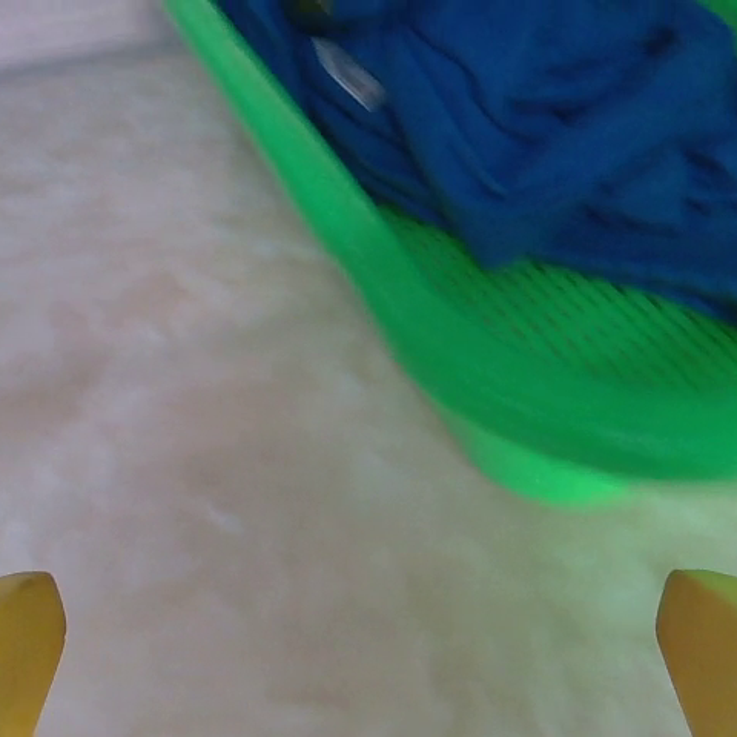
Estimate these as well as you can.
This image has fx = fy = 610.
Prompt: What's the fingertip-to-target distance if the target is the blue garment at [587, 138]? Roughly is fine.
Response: 20 cm.

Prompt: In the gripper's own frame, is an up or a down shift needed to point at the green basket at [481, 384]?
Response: Up.

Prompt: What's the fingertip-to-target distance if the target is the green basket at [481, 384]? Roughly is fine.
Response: 5 cm.

